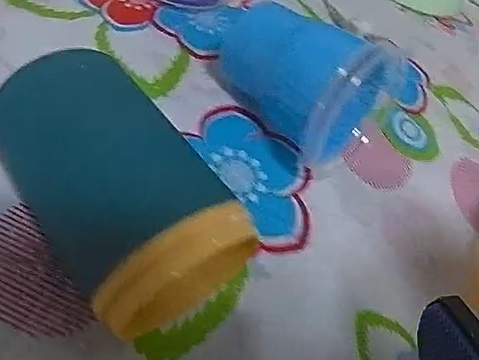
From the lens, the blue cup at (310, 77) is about 24.4 cm away.
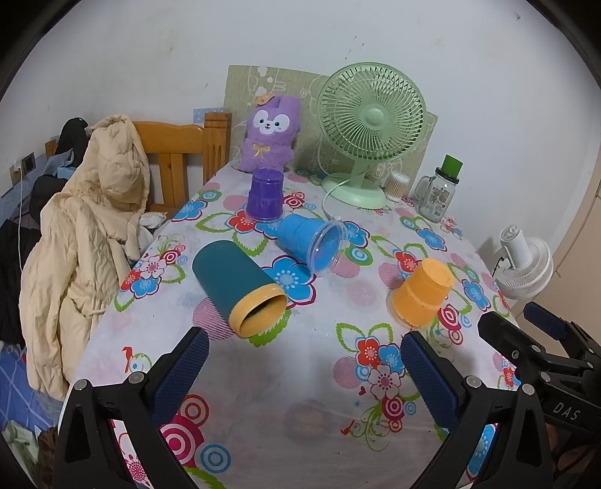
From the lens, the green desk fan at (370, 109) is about 33.7 cm away.
